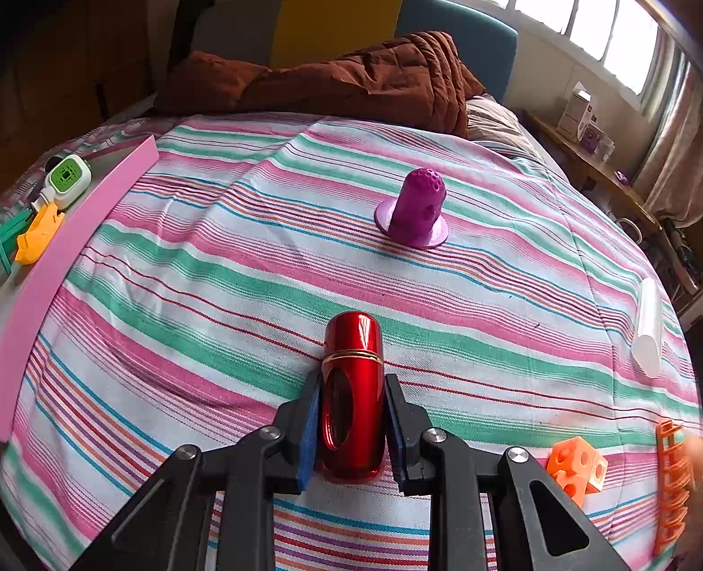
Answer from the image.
Input: How far apart are the point at [505, 484] and the point at [138, 247] in real space, point to point?
A: 59 millimetres
B: 117 millimetres
C: 229 millimetres
D: 30 millimetres
Output: C
Input: If you stretched a string from the point at [116, 264] straight to the point at [411, 289], how long would it be?
A: 91 millimetres
B: 42 millimetres
C: 194 millimetres
Output: C
Input: From where this photo was taken, how far away is the point at [138, 247]?
A: 106 millimetres
B: 149 millimetres
Output: B
Input: Depth of the point at [183, 203] from the viewer?
A: 93 millimetres
B: 359 millimetres
C: 183 millimetres
Output: C
Input: Who's farther from the camera here, the point at [565, 157] or the point at [411, 289]?
A: the point at [565, 157]
B: the point at [411, 289]
Output: A
Input: Tell me the distance from the viewpoint to the point at [116, 264].
A: 135 millimetres
B: 78 millimetres
Output: A
Input: Please tell me the depth of the point at [505, 484] as seen from the camera.
A: 93 millimetres
B: 54 millimetres
C: 159 millimetres
D: 32 millimetres
Output: B
